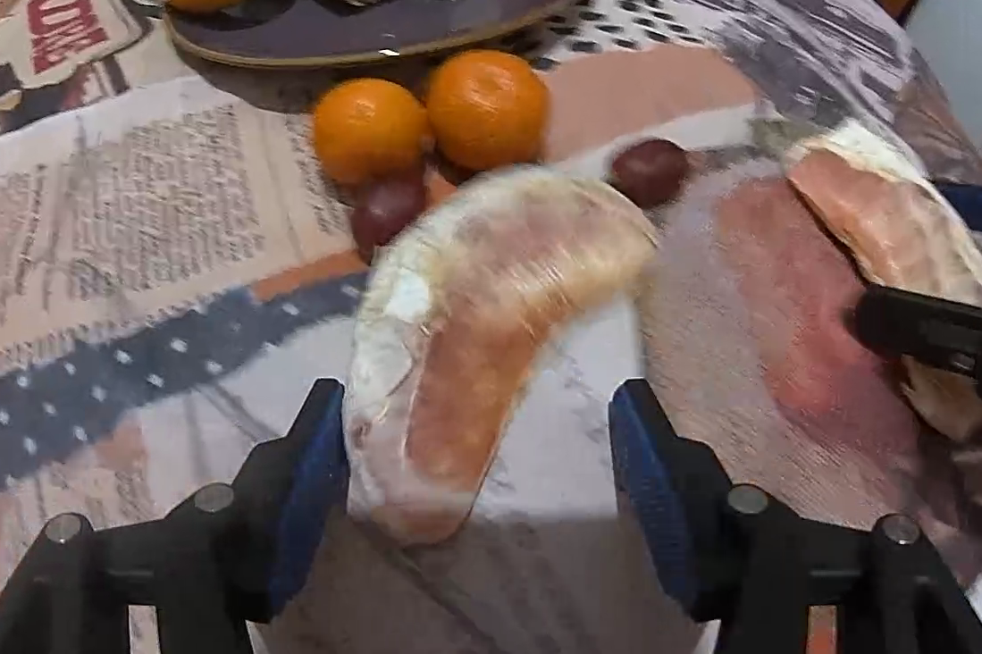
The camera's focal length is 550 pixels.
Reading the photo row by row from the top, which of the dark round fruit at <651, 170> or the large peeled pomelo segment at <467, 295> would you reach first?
the dark round fruit

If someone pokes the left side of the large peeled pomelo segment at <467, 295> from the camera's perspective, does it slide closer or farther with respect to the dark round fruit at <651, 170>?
closer

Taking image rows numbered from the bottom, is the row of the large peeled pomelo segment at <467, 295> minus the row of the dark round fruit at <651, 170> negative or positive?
negative

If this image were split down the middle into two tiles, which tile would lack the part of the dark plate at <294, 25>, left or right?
right

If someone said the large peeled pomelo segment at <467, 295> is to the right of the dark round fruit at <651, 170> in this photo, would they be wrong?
yes

